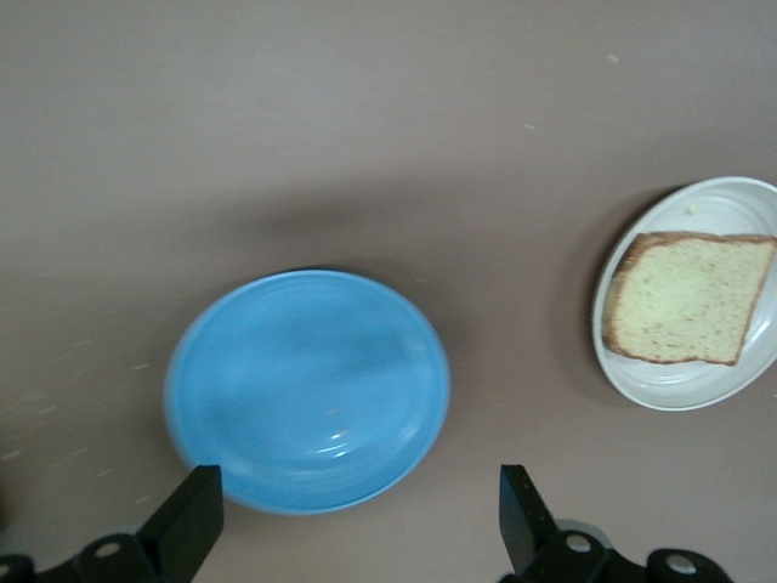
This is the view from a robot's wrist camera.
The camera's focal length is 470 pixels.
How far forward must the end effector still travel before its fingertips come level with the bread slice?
234 millimeters

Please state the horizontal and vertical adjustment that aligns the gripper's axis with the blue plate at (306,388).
Left by 56 millimeters, down by 25 millimeters

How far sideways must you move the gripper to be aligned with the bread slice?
Right by 255 millimeters

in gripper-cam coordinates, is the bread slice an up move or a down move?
Up

